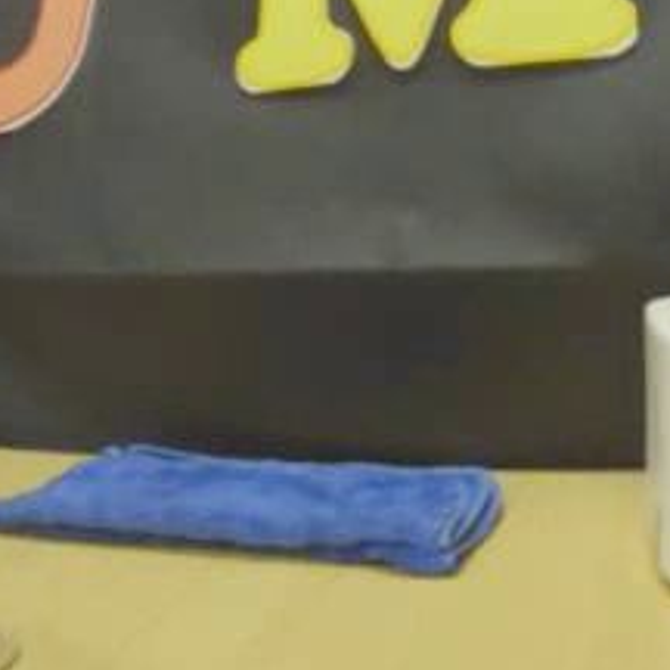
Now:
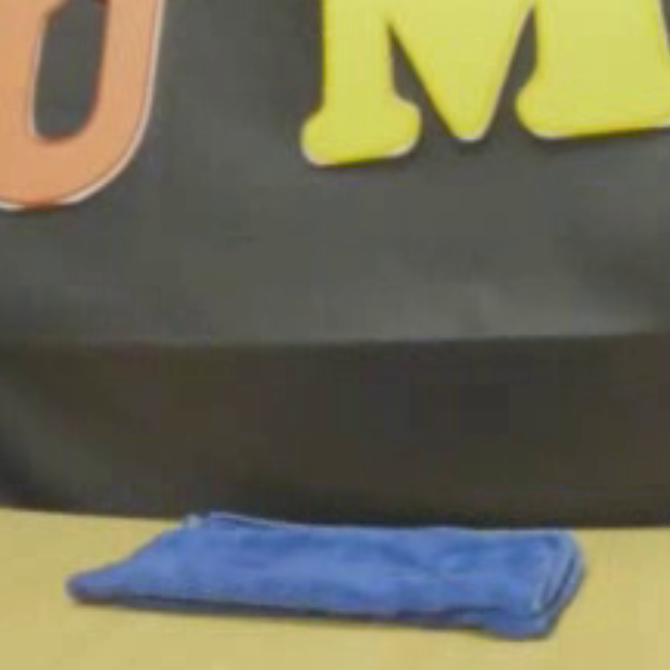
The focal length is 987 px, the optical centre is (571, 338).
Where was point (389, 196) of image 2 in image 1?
[319, 125]
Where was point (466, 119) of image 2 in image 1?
[400, 47]
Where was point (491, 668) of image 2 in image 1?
[395, 606]
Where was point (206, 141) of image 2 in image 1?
[141, 69]
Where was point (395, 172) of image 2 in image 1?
[326, 100]
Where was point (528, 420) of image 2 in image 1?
[451, 357]
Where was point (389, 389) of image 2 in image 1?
[311, 323]
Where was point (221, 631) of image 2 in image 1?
[124, 562]
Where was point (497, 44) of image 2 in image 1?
out of view
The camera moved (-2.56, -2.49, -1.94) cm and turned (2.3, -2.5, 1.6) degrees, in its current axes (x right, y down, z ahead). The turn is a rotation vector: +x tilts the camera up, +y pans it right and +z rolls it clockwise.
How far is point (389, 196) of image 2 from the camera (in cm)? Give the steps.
Same point in image 1: (319, 125)
Lens distortion: too large to triangulate
Depth ≈ 83.9 cm
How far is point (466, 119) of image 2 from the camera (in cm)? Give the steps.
Same point in image 1: (400, 47)
Lens distortion: too large to triangulate
Depth ≈ 81.6 cm
